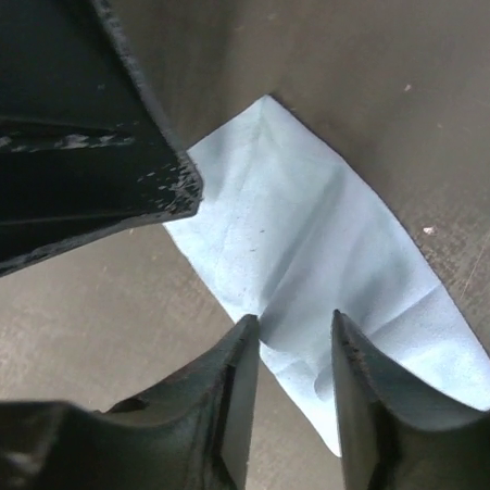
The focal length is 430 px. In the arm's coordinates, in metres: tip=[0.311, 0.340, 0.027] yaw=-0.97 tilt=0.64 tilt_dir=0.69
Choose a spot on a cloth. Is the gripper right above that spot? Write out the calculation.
Cloth: at (290, 239)
Going straight down, the gripper lands at: (298, 310)
Gap right in the picture ~ -0.002 m
Gap up in the picture ~ 0.027 m
Picture right, in the arm's axes = (cos(yaw), sin(yaw)) = (cos(-0.97), sin(-0.97)) = (0.565, -0.825)
Picture up, in the arm's axes = (-sin(yaw), cos(yaw)) = (0.825, 0.565)
Move = gap right * picture right + gap up * picture up = -0.002 * (0.565, -0.825) + 0.027 * (0.825, 0.565) = (0.021, 0.017) m
Goal = tip + move = (0.311, 0.340) + (0.021, 0.017) = (0.332, 0.357) m
Length of the move = sqrt(0.021**2 + 0.017**2) = 0.027 m
Lined up (within 0.02 m)? 0.027 >= 0.02, so no
